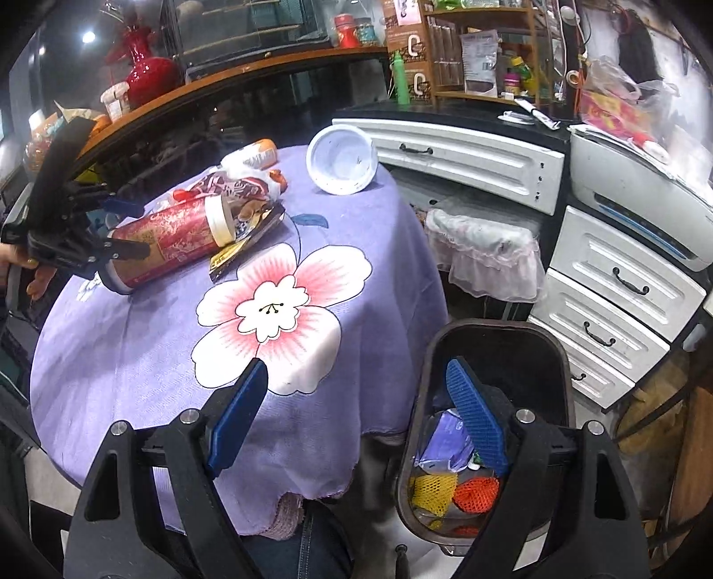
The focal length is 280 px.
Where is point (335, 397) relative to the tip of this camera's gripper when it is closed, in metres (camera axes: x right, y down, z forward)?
(-0.017, 0.045, 0.061)

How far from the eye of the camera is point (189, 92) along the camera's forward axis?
525mm

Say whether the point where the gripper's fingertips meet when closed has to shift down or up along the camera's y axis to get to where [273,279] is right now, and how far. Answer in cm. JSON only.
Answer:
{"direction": "up", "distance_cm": 4.4}

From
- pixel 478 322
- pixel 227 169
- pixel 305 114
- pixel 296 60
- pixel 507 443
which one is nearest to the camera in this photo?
pixel 507 443

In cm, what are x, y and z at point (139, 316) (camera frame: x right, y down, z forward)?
(-24.2, 3.2, 23.3)

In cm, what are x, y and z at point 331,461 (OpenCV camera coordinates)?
(-2.2, 14.8, 19.8)

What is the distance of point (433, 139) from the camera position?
62.1cm

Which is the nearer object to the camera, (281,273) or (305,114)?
(281,273)

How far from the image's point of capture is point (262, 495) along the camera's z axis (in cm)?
16.6

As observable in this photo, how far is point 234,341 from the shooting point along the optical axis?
19.1 centimetres

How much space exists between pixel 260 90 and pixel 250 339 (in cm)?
218.7

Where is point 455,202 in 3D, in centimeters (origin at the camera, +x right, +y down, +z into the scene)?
(31.1, -26.9, 79.6)

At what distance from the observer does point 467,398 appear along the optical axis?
0.092 metres

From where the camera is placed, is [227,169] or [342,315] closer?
[342,315]

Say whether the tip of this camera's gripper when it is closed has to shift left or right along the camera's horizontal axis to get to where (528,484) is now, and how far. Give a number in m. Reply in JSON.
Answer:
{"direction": "right", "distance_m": 0.042}

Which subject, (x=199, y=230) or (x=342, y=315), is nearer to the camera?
(x=342, y=315)

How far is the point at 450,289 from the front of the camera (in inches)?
34.34

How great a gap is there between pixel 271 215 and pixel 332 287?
113 millimetres

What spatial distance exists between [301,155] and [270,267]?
37.3 cm

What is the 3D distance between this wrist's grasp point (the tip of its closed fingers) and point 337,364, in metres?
0.065

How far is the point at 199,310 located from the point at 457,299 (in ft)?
2.698

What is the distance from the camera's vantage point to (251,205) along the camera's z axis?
30.1cm

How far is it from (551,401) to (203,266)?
48.2 cm

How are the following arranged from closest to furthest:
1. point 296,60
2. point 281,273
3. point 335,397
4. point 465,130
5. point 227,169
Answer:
1. point 335,397
2. point 281,273
3. point 227,169
4. point 465,130
5. point 296,60

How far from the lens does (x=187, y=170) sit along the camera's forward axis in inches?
58.18

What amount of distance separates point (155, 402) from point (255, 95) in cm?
227.4

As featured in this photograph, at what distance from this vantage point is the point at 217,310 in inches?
8.65
